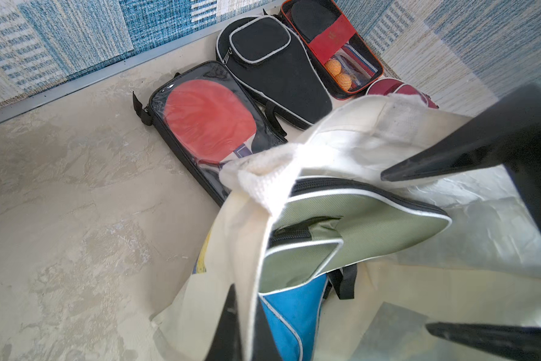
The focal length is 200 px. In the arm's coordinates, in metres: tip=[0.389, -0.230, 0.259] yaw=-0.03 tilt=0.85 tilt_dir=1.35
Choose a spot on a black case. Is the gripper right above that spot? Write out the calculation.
Black case: at (270, 134)
Going straight down, the gripper lands at: (244, 291)
Offset right in the image: about 0.096 m
Offset up in the image: about 0.220 m
Image right, in the arm's axes = (cos(yaw), sin(yaw)) = (cos(-0.03), sin(-0.03)) = (1.000, -0.030)
Image up, in the arm's axes = (-sin(yaw), cos(yaw)) = (0.030, 1.000)
Move = offset right * image right + offset up * image up = 0.096 * (1.000, -0.030) + 0.220 * (0.030, 1.000) = (0.103, 0.217) m
New position = tip + move = (0.389, -0.230) + (0.103, 0.217) = (0.492, -0.013) m
Distance to move = sqrt(0.103^2 + 0.217^2) = 0.240 m
Lined up (within 0.02 m)? 0.240 >= 0.02, so no
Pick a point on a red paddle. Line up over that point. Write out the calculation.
Red paddle: at (209, 120)
Going straight down, the gripper lands at: (244, 291)
Offset right in the image: about -0.018 m
Offset up in the image: about 0.228 m
Image right, in the arm's axes = (cos(yaw), sin(yaw)) = (cos(-0.03), sin(-0.03)) = (1.000, -0.030)
Image up, in the arm's axes = (-sin(yaw), cos(yaw)) = (0.030, 1.000)
Move = offset right * image right + offset up * image up = -0.018 * (1.000, -0.030) + 0.228 * (0.030, 1.000) = (-0.011, 0.229) m
New position = tip + move = (0.389, -0.230) + (-0.011, 0.229) = (0.378, -0.001) m
Distance to move = sqrt((-0.011)^2 + 0.229^2) = 0.229 m
Lined up before the move (within 0.02 m)? 0.229 >= 0.02, so no
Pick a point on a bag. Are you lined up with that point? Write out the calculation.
Bag: at (260, 49)
Going straight down, the gripper lands at: (244, 291)
Offset right in the image: about 0.074 m
Offset up in the image: about 0.385 m
Image right, in the arm's axes = (cos(yaw), sin(yaw)) = (cos(-0.03), sin(-0.03)) = (1.000, -0.030)
Image up, in the arm's axes = (-sin(yaw), cos(yaw)) = (0.030, 1.000)
Move = offset right * image right + offset up * image up = 0.074 * (1.000, -0.030) + 0.385 * (0.030, 1.000) = (0.086, 0.383) m
New position = tip + move = (0.389, -0.230) + (0.086, 0.383) = (0.475, 0.153) m
Distance to move = sqrt(0.086^2 + 0.383^2) = 0.393 m
Lined up (within 0.02 m)? 0.393 >= 0.02, so no
